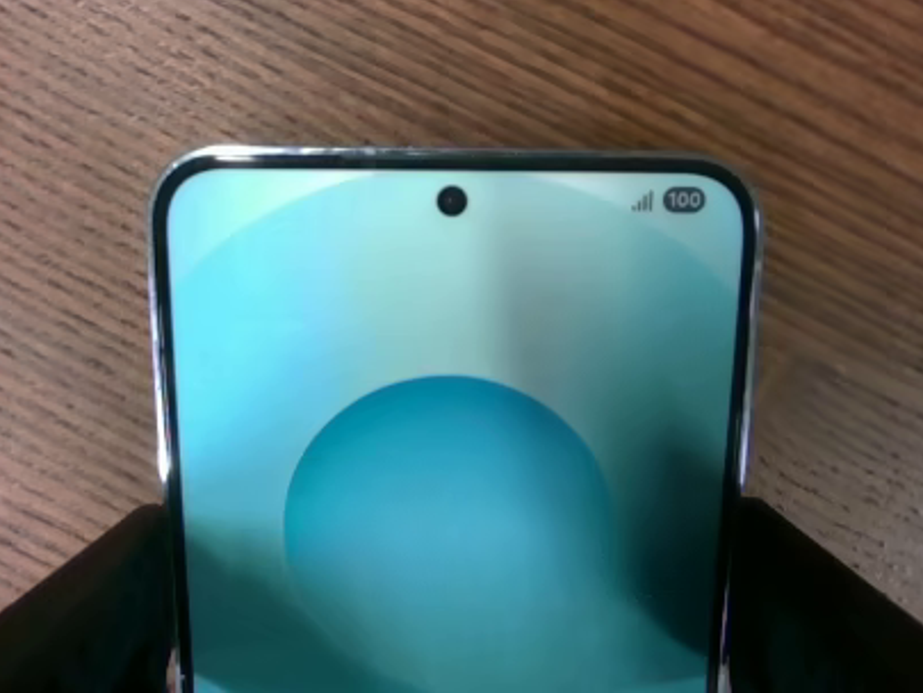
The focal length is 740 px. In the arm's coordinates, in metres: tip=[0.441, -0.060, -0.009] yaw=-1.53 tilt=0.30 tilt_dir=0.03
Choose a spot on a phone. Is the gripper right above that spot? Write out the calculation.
Phone: pixel (452, 324)
Where the gripper would land: (444, 546)
Offset right in the picture: about 0.001 m
Offset up in the picture: about 0.031 m
Picture right, in the arm's axes = (cos(yaw), sin(yaw)) = (cos(-1.53), sin(-1.53)) = (0.041, -0.999)
Picture up, in the arm's axes = (-sin(yaw), cos(yaw)) = (0.999, 0.041)
Move = offset right * picture right + offset up * picture up = 0.001 * (0.041, -0.999) + 0.031 * (0.999, 0.041) = (0.031, 0.000) m
New position = tip + move = (0.441, -0.060) + (0.031, 0.000) = (0.472, -0.060) m
Distance to move = sqrt(0.031^2 + 0.000^2) = 0.031 m
Lined up (within 0.02 m)? 0.031 >= 0.02, so no
